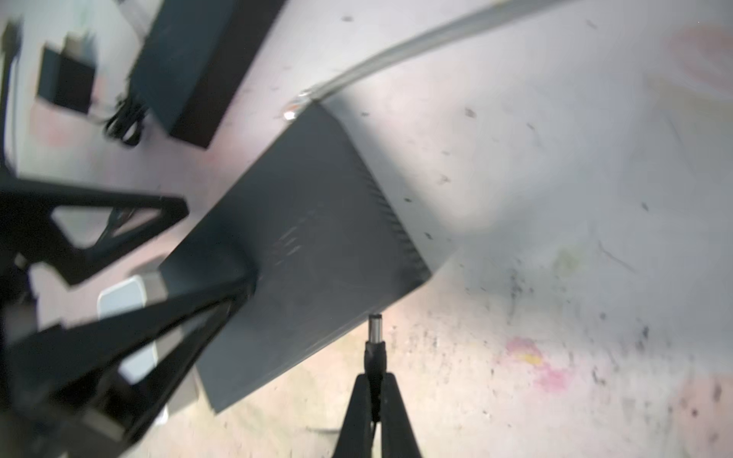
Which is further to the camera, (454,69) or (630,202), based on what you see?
(454,69)

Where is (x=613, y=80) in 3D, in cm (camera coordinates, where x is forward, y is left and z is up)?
(10.7, -10.0, 6.2)

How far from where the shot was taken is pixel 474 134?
127 millimetres

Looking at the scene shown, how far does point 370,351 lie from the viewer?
9.6cm

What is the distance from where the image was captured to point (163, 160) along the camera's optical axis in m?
0.221

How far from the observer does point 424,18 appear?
136 mm

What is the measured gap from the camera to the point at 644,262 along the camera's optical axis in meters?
0.104

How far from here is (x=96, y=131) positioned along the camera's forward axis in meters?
0.260

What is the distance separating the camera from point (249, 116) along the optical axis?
0.183 m

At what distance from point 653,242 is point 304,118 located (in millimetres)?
163

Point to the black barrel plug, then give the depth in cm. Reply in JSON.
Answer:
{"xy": [374, 331], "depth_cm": 9.7}

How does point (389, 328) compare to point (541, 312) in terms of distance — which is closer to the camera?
point (541, 312)

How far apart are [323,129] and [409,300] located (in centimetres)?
9.5

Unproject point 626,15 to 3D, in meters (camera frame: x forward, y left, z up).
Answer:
(0.105, -0.103, 0.086)

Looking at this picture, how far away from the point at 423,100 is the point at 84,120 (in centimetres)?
35.4

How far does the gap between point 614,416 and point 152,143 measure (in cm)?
35.1

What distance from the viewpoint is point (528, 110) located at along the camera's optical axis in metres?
0.119
